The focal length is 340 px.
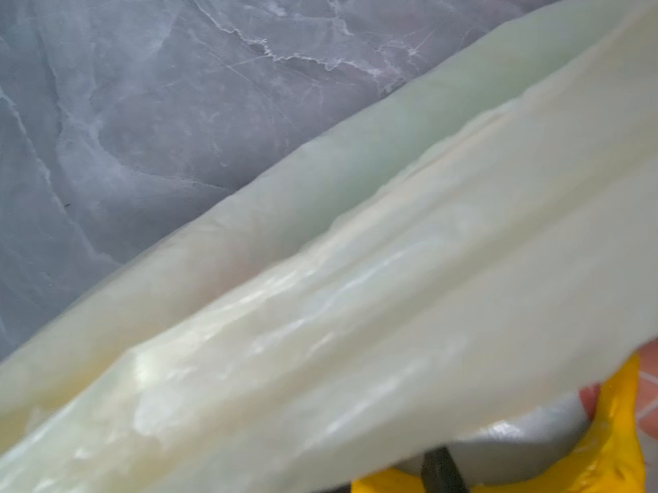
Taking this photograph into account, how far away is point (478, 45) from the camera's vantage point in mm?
174

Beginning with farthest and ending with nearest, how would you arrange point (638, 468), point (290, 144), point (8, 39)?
1. point (8, 39)
2. point (290, 144)
3. point (638, 468)

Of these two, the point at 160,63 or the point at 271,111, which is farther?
the point at 160,63

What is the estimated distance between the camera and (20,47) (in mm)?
280

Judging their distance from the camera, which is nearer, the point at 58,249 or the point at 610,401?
the point at 610,401

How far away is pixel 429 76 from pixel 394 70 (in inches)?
0.80

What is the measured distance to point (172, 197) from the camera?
225 mm

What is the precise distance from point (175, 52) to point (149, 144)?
0.187ft

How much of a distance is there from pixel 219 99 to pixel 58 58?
12.9 centimetres

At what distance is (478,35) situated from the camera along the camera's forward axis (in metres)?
0.176

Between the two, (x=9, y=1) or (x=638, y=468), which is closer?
(x=638, y=468)

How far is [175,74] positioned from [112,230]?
100 millimetres

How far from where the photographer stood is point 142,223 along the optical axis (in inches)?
9.03

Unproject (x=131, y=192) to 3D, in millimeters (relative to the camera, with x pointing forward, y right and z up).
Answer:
(235, -120, 31)

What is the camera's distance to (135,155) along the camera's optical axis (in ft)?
0.779

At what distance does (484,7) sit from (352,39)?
0.073 meters

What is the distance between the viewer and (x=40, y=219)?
0.256m

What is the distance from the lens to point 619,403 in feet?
0.400

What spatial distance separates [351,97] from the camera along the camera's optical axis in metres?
0.195

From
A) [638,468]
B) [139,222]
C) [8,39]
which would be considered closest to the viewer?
[638,468]

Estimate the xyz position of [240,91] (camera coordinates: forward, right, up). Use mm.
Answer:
(219, -51, 87)

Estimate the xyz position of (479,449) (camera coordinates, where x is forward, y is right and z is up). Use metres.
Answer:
(0.145, 0.069, -0.087)

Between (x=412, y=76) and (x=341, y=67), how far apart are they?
0.136ft
